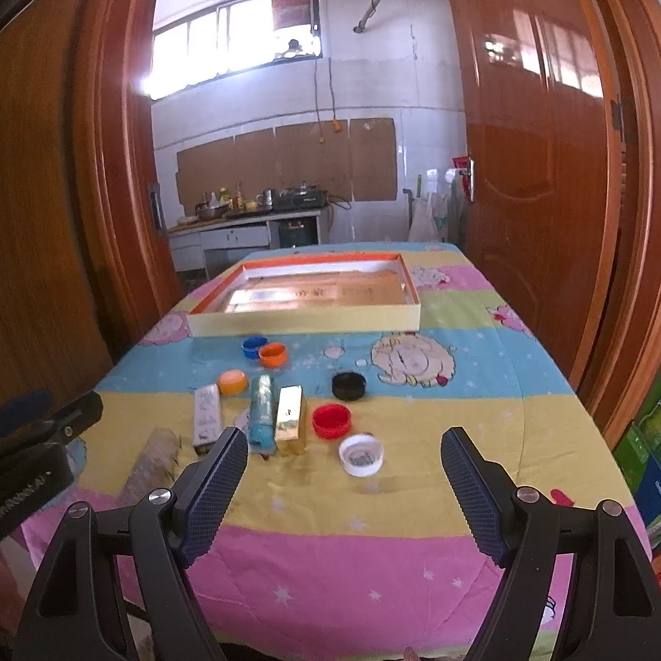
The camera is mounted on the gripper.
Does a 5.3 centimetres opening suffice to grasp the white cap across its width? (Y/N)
Y

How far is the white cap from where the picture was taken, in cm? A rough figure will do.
~21 centimetres

